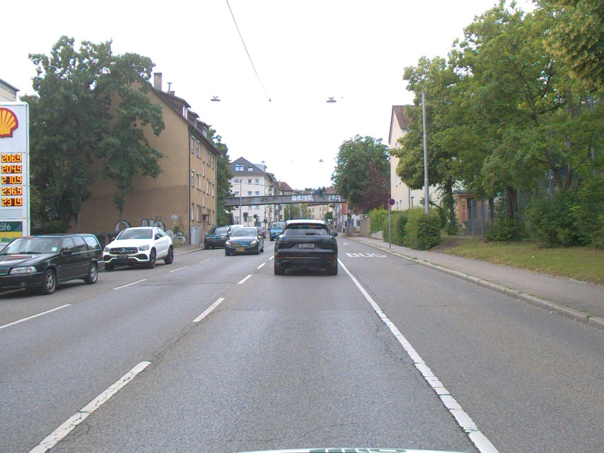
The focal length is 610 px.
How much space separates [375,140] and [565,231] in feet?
185

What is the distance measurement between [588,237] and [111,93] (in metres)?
37.7

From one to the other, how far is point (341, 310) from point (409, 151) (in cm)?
3433

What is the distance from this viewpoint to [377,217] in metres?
60.0

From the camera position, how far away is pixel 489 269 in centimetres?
1812

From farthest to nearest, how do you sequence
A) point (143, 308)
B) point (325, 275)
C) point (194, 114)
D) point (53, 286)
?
point (194, 114)
point (325, 275)
point (53, 286)
point (143, 308)

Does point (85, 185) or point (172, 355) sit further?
point (85, 185)

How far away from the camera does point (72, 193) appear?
171 feet

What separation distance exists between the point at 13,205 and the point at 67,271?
395 inches

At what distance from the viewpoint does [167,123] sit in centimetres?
5231

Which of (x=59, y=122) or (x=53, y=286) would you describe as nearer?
(x=53, y=286)

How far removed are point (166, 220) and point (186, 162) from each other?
16.3 ft

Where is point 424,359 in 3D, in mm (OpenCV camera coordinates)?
(1441, 1480, 7097)

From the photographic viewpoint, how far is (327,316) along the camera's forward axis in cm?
1039

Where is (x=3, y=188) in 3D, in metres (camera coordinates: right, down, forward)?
(-11.49, -1.38, 23.99)

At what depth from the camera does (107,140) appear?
4684 cm

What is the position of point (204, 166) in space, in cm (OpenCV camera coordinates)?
(-964, -567, 6040)

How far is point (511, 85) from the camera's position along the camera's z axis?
23.5m

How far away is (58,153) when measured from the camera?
166 ft

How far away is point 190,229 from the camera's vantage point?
5252 centimetres

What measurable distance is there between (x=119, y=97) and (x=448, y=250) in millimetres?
34461

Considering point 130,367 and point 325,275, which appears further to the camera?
point 325,275

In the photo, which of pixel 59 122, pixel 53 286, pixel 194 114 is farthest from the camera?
pixel 194 114
